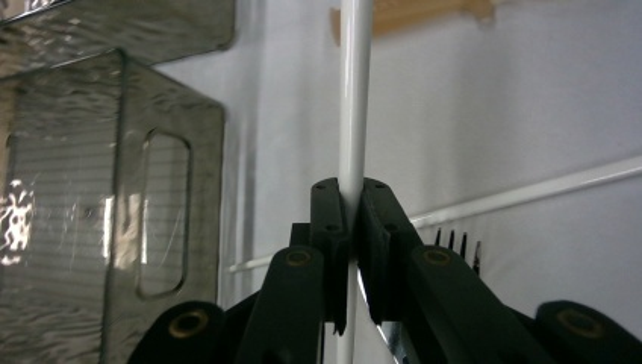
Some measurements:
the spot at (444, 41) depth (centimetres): 17.0
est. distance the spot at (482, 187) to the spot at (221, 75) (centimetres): 17.7
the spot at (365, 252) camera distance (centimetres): 8.7
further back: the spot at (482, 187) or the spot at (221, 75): spot at (221, 75)
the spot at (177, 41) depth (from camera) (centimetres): 21.4
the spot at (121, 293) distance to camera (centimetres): 14.4
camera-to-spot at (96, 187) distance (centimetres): 26.0
